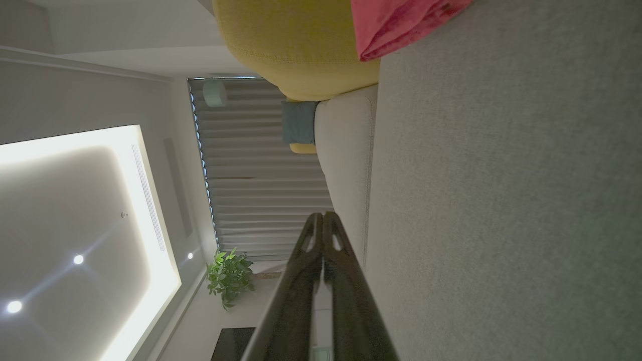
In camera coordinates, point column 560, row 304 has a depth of 11.3 cm.
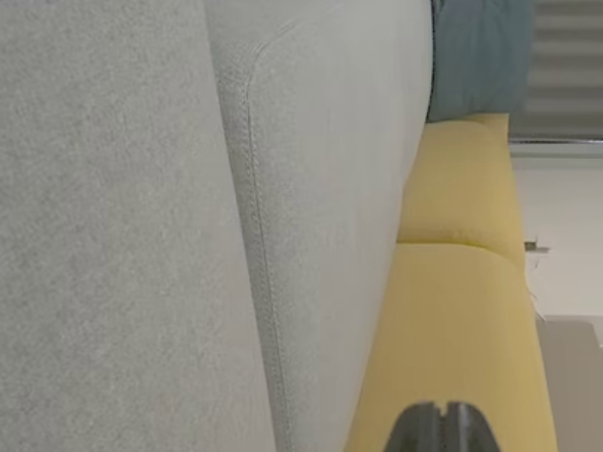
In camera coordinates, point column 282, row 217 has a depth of 66.5 cm.
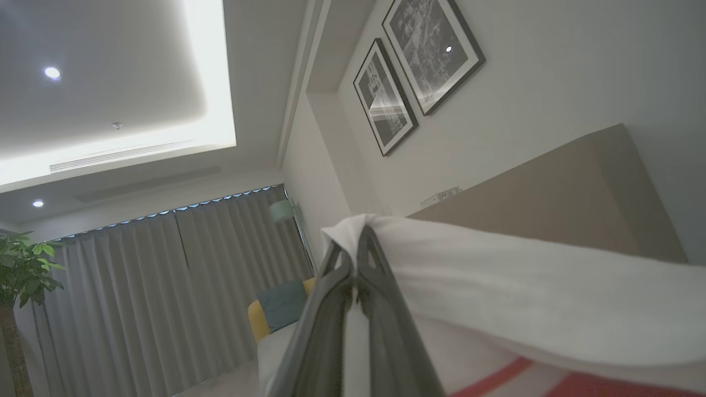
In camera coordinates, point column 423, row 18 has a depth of 130.3 cm.
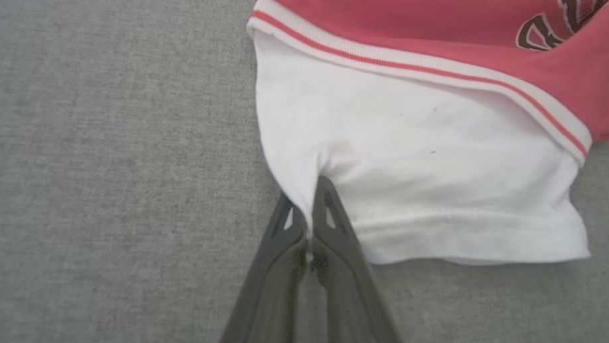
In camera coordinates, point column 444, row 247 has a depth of 11.6 cm.
